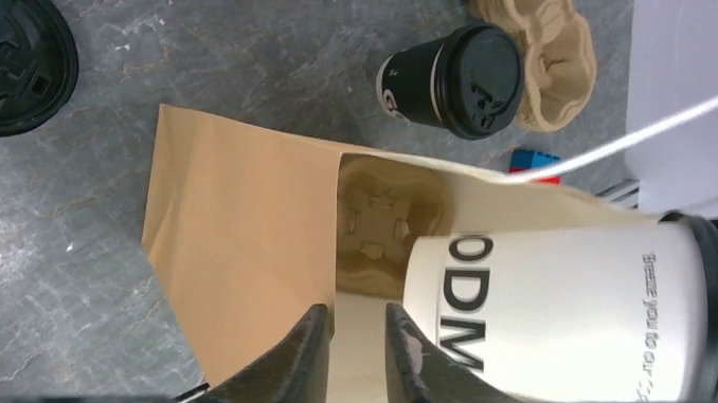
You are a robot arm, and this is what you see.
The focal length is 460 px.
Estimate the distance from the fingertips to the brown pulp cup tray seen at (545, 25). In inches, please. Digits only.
16.4
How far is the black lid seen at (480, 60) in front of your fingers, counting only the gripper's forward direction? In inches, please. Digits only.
10.1
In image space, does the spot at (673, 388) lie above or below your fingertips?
below
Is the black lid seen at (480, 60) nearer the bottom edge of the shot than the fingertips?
no
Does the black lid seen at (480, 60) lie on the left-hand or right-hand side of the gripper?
right
